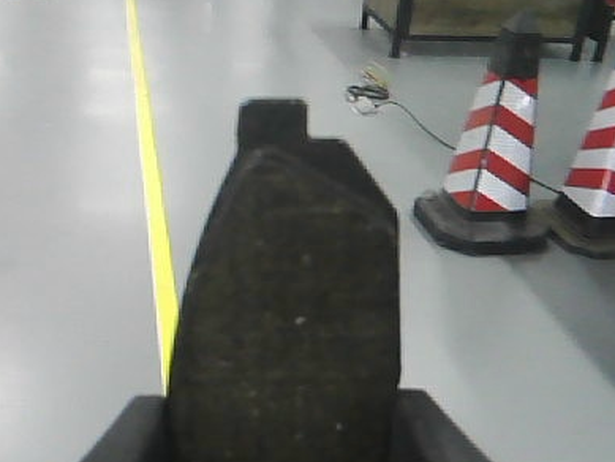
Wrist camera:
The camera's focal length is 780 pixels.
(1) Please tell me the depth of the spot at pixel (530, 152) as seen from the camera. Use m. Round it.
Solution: ~2.32 metres
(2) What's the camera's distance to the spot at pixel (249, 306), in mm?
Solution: ~134 millimetres
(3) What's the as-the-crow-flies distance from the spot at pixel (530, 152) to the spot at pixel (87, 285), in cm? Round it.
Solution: ~132 centimetres
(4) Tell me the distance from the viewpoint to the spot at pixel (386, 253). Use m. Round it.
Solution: ~0.13 metres
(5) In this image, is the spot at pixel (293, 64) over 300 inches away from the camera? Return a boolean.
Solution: false
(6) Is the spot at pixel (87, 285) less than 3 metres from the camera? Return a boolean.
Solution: true
